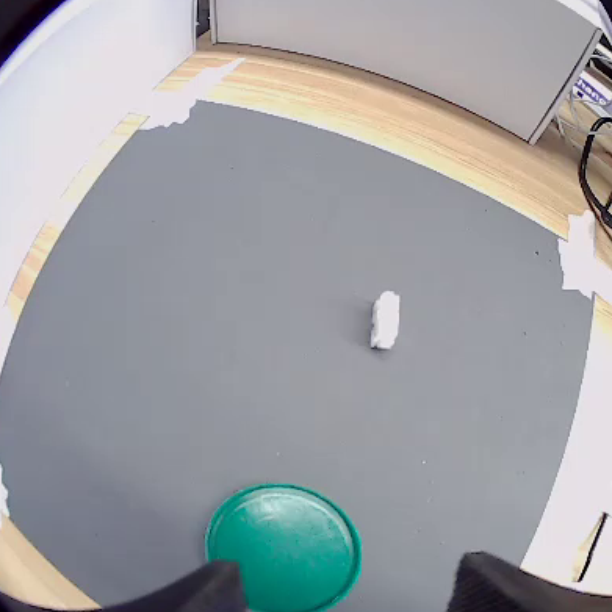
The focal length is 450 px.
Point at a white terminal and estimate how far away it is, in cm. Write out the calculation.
Pixel: (385, 321)
Edges: (383, 350), (386, 292)
Apparent size = sqrt((386 - 383)**2 + (350 - 292)**2) = 58 px
Physical size ~ 3.2 cm
Depth = focal length * physical size / apparent size = 450 * 3.2 / 58 = 24.8 cm
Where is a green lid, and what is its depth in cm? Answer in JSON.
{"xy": [284, 547], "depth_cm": 21.1}
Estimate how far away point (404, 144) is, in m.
0.304
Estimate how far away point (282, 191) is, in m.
0.279
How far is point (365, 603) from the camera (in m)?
0.206
